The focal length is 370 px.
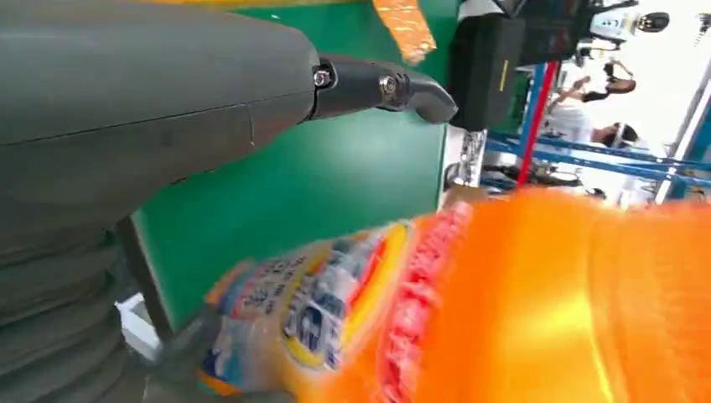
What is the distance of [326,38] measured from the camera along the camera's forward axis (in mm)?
465

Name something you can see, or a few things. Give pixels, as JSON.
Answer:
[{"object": "bottle", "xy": [546, 319]}]

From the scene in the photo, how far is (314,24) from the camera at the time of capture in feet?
1.441
